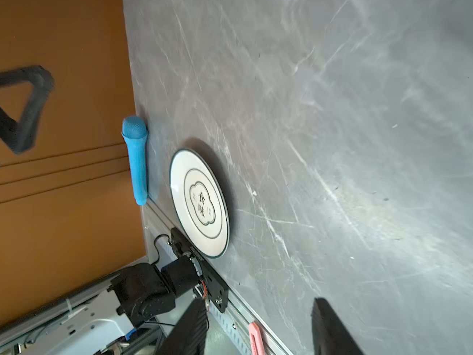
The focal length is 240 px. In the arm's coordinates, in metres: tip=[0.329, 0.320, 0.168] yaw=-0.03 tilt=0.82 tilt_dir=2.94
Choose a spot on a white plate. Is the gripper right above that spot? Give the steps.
White plate: at (197, 195)
Where the gripper would land: (394, 192)
Offset right in the picture ≈ -0.296 m
Offset up in the picture ≈ -0.098 m
Picture right, in the arm's axes = (cos(yaw), sin(yaw)) = (cos(-0.03), sin(-0.03)) = (1.000, -0.030)
Picture up, in the arm's axes = (-sin(yaw), cos(yaw)) = (0.030, 1.000)
Move = offset right * picture right + offset up * picture up = -0.296 * (1.000, -0.030) + (-0.098) * (0.030, 1.000) = (-0.299, -0.089) m
Target = tip + move = (0.329, 0.320) + (-0.299, -0.089) = (0.030, 0.231) m
Length of the move = sqrt((-0.299)^2 + (-0.089)^2) = 0.312 m
Lined up (within 0.02 m)? 0.312 >= 0.02, so no
